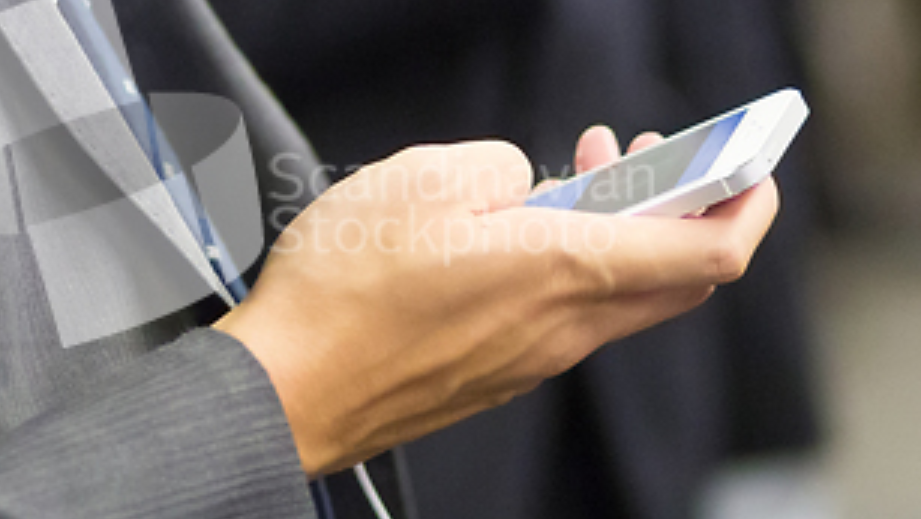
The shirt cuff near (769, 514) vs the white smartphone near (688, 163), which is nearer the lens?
The white smartphone, I think.

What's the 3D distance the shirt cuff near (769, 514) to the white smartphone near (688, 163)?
Somewhere around 54.9cm.

